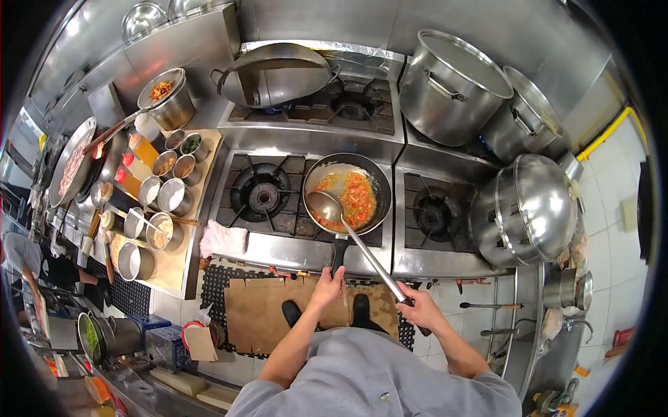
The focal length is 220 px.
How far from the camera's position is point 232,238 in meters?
0.679

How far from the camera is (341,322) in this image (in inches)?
48.17

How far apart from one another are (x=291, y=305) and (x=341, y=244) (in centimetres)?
84.6

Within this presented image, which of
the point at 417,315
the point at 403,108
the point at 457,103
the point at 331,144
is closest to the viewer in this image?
the point at 417,315

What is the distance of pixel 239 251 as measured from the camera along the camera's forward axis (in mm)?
671

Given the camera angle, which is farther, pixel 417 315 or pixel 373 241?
pixel 373 241

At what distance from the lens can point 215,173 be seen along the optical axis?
0.797 metres

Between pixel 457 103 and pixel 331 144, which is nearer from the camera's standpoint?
pixel 457 103

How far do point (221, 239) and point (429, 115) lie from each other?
0.835 m

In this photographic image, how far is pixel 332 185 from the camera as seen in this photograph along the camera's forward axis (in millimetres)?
757

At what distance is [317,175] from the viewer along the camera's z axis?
73.1 centimetres

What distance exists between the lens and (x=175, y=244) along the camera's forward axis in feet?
1.988

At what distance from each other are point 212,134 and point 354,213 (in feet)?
2.107

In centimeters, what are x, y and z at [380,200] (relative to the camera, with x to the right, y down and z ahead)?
(18.8, -3.4, 72.4)

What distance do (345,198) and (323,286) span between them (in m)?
0.340

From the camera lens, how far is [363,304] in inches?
50.82

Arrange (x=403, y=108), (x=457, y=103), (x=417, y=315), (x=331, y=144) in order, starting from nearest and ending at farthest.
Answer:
1. (x=417, y=315)
2. (x=457, y=103)
3. (x=403, y=108)
4. (x=331, y=144)

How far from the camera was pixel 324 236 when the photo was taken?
0.709m

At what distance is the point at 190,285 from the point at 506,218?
1072mm

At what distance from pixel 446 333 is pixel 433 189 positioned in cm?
60.7

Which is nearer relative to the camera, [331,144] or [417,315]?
[417,315]

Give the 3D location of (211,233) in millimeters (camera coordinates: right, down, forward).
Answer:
(-401, 83, 677)

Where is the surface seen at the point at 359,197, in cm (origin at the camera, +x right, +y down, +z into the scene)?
(11.6, -4.5, 73.6)
